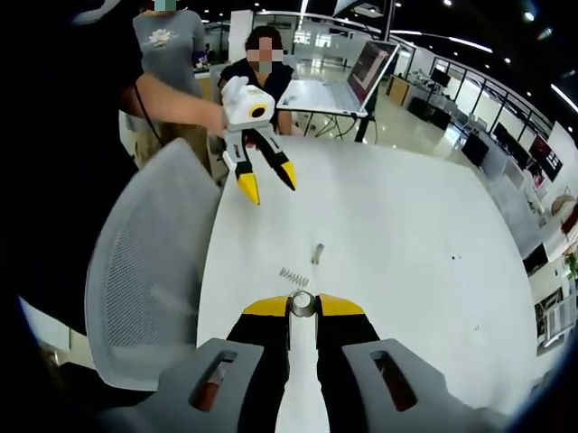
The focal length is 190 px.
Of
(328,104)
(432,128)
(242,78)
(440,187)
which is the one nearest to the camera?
(242,78)

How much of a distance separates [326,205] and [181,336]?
406mm

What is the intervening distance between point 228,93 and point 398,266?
445 millimetres

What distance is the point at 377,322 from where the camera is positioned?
275mm

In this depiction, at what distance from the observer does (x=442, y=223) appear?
44.6 centimetres

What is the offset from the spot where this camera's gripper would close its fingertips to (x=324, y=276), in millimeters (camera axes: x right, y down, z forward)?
(44, 55, 203)

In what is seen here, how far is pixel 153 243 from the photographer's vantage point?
0.245 m

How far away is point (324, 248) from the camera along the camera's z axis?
1.200ft

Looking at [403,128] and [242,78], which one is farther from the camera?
[403,128]

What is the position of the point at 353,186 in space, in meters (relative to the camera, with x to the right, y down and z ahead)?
(0.149, -0.068, 0.495)

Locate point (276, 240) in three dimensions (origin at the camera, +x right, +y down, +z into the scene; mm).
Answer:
(-41, 56, 367)

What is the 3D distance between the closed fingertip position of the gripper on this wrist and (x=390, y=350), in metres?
0.084

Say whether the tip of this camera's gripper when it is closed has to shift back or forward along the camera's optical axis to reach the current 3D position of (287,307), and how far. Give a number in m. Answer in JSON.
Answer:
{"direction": "back", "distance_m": 0.032}

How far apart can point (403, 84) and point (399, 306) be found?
559.1cm

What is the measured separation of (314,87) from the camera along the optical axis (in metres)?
0.611

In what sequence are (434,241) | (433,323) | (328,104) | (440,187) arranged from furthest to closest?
(440,187) > (328,104) > (434,241) > (433,323)

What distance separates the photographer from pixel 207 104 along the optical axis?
0.950 feet

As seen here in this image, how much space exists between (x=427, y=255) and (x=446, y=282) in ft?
0.288

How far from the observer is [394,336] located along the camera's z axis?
25.5 cm

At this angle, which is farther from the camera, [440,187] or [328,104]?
[440,187]

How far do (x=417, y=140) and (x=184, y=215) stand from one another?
149.14 inches

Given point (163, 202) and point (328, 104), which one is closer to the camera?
point (163, 202)

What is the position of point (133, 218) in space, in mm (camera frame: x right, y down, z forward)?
(-255, 11, 214)

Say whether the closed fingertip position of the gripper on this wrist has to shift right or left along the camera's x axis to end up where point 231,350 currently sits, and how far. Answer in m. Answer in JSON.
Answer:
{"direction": "left", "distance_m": 0.027}

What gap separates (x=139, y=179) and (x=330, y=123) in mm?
2631

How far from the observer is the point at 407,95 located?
3765 millimetres

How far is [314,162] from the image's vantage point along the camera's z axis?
543 millimetres
